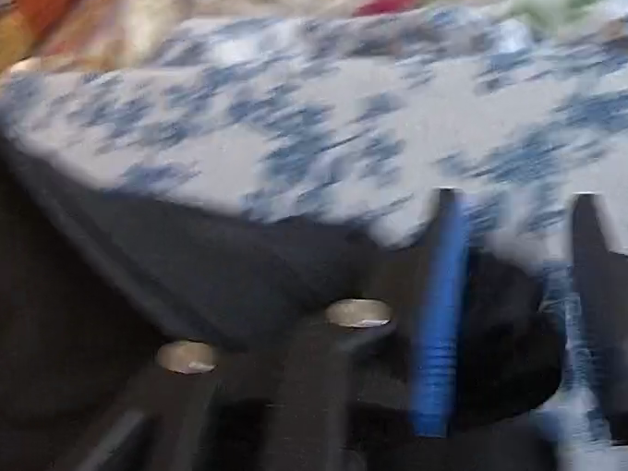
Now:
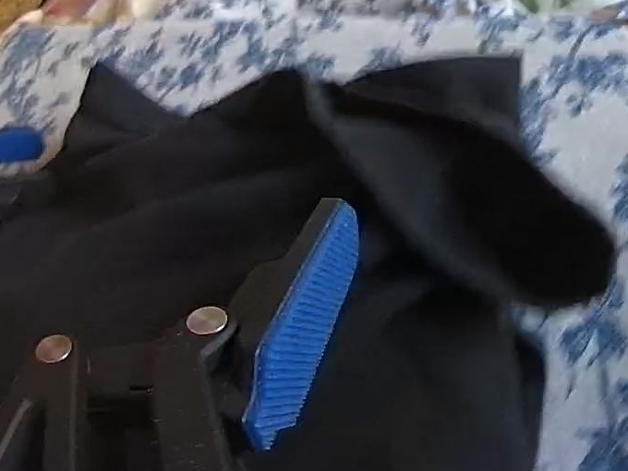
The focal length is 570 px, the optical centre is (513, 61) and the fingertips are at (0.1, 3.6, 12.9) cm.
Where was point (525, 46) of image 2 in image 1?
[532, 85]
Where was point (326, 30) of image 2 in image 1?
[322, 74]
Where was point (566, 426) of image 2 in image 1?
out of view
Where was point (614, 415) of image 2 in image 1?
out of view
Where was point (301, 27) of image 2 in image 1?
[296, 71]
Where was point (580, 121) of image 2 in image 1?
[599, 167]
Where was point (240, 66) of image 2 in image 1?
[230, 118]
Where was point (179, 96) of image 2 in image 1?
[168, 153]
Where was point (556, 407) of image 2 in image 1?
out of view
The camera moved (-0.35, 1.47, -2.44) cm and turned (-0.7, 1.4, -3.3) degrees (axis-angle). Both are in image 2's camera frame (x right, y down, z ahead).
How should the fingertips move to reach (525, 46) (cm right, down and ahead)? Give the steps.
In image 1: (532, 85)
Lens distortion: small
Without the rotation = (532, 85) rotated by (0.7, -1.4, 3.3) degrees = (517, 79)
Parallax in y = 79 - 46 = 33 px
Pixels from centre = 79 - 61 = 18 px
Depth = (focal length * move down - pixels from centre * move ahead) / parallax = (570 * 1.47 - 18 * (-2.44)) / 33 = (837.9 - (-43.92)) / 33 = 881.82 / 33 = 26.7 cm
Right of the camera = (x - centre x) * depth / focal length = (525 - 513) * 26.7 / 570 = 0.6 cm
Down from the camera = (y - centre y) * depth / focal length = (46 - 61) * 26.7 / 570 = -0.7 cm
From the fingertips = (right, down, depth) - fingertips = (0.6, -0.7, 26.7) - (0.1, 3.6, 12.9) = (0.5, -4.3, 13.8) cm
Would closing now pinch that exact spot? no
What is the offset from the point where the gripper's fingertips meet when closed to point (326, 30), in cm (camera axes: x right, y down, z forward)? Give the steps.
In image 1: (322, 74)
Lens distortion: too large to triangulate
Depth by eye: about 29.8 cm
Right of the camera: about -10.2 cm
Down from the camera: about -1.7 cm
From the fingertips = (right, down, depth) - fingertips = (-10.2, -1.7, 29.8) - (0.1, 3.6, 12.9) = (-10.3, -5.3, 16.9) cm
Would closing now pinch that exact spot? no
